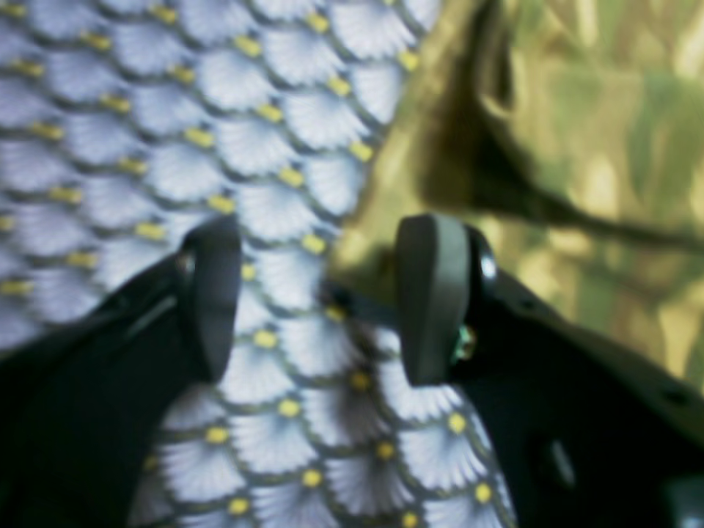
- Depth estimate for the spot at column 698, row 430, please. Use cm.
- 5.1 centimeters.
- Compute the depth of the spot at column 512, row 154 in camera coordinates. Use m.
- 0.140 meters.
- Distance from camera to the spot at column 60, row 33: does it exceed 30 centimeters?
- No.
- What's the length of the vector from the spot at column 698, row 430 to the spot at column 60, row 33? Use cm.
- 22.2 centimeters.
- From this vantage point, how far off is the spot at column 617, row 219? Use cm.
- 15.0 centimeters.
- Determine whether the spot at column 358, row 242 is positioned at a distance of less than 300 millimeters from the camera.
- Yes.
